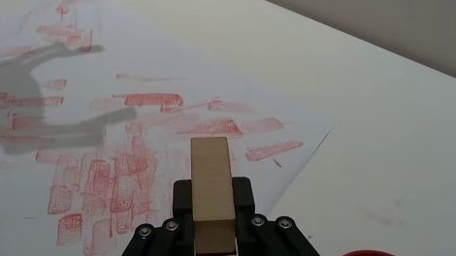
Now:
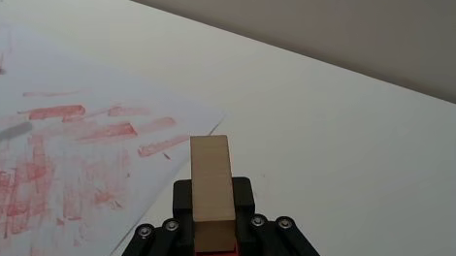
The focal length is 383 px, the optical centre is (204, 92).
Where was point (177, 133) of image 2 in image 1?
[285, 137]
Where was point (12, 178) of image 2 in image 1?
[112, 169]
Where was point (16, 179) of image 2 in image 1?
[117, 171]
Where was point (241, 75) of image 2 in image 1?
[347, 77]
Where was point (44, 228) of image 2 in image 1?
hidden
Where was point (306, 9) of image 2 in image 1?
[425, 10]
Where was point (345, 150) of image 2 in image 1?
out of view
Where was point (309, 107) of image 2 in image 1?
[429, 122]
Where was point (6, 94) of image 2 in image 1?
[99, 74]
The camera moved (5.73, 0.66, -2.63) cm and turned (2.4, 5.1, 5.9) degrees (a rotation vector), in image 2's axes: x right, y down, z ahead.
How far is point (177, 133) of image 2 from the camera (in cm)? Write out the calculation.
Match in image 1: (285, 137)
Lens distortion: small
With the camera's turn undone = (285, 137) rotated by (-2.4, -5.1, -5.9) degrees = (255, 146)
Disparity in x = 255 - 177 = 78 px
Pixels from centre = 255 - 204 = 51 px
Depth = (focal length * move right - pixels from centre * move ahead) / disparity = (383 * 5.73 - 51 * (-2.63)) / 78 = (2194.59 - (-134.13)) / 78 = 2328.72 / 78 = 29.9 cm
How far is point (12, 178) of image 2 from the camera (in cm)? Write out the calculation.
Match in image 1: (112, 169)
Lens distortion: small
With the camera's turn undone = (112, 169) rotated by (-2.4, -5.1, -5.9) degrees = (84, 199)
Disparity in x = 84 - 12 = 72 px
Pixels from centre = 84 - 204 = -120 px
Depth = (focal length * move right - pixels from centre * move ahead) / disparity = (383 * 5.73 - (-120) * (-2.63)) / 72 = (2194.59 - 315.6) / 72 = 1878.99 / 72 = 26.1 cm
